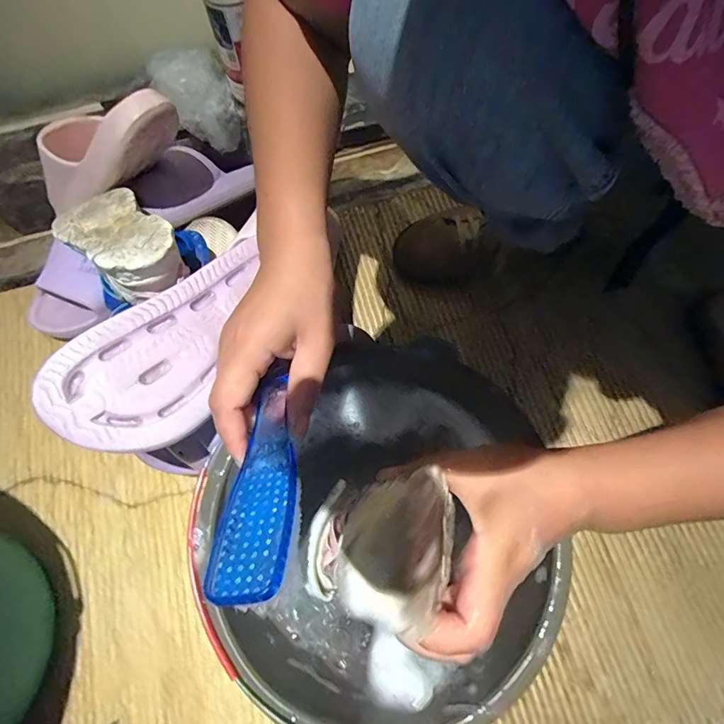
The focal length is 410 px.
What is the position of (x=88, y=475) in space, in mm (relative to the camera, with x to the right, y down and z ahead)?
(-328, 136, 496)

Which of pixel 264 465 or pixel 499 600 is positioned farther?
pixel 264 465

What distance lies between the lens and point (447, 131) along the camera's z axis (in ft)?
0.740

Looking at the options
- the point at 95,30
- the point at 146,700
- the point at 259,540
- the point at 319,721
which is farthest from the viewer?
the point at 95,30

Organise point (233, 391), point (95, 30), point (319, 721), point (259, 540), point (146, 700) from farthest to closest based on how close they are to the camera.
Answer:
1. point (95, 30)
2. point (146, 700)
3. point (319, 721)
4. point (233, 391)
5. point (259, 540)

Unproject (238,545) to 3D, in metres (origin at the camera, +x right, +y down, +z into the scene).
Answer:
(-0.064, 0.095, 0.216)

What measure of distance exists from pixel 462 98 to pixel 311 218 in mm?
122

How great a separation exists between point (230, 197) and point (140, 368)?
1.001 feet

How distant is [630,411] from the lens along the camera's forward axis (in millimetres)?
500

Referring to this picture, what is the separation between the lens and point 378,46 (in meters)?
0.207

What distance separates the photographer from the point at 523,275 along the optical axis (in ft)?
1.704

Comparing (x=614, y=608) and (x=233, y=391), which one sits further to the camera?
(x=614, y=608)

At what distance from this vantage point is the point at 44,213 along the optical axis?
595mm

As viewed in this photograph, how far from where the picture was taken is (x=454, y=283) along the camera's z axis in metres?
0.536

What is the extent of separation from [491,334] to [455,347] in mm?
47

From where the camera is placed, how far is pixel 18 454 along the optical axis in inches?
20.12

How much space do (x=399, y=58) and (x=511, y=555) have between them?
0.259m

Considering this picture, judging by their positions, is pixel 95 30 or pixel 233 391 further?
pixel 95 30

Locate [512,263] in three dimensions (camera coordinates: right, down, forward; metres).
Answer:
(0.188, -0.122, 0.517)

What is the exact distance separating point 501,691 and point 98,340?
1.213 ft

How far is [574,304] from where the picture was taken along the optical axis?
0.522 meters

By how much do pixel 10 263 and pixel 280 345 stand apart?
60.8 centimetres

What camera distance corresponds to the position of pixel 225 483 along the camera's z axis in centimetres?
32.7
